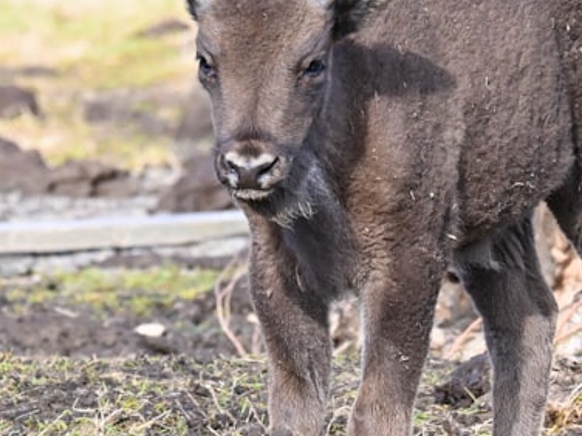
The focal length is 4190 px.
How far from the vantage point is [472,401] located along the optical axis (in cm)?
1843

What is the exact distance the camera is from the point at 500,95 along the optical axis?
549 inches

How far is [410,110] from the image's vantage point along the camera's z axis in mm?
13428

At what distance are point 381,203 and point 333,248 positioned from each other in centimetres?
27

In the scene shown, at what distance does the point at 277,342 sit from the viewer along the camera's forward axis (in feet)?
45.3

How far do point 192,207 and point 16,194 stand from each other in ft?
8.68

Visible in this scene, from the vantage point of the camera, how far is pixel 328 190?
1319 cm

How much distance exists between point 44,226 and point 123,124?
12.1 m

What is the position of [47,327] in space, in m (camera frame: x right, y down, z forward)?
(-1.36, 0.61, 23.40)

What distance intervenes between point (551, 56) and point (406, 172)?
1220 mm

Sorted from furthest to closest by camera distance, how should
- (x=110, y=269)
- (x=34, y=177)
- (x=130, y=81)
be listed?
(x=130, y=81) → (x=34, y=177) → (x=110, y=269)

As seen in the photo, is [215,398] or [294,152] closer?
[294,152]

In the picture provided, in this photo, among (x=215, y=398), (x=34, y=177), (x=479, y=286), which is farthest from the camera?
(x=34, y=177)

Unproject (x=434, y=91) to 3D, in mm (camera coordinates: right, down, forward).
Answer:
(462, -407, 13581)

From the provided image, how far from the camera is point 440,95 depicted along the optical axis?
535 inches

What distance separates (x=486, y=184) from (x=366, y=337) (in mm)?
707

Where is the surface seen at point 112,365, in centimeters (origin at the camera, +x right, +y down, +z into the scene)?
(-84, 69, 1964)

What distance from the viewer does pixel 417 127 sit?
13404mm

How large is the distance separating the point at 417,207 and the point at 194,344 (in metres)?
9.42

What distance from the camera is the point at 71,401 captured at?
18153 millimetres

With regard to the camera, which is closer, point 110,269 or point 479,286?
point 479,286

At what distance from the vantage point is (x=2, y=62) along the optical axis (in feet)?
162

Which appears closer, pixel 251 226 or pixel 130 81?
pixel 251 226
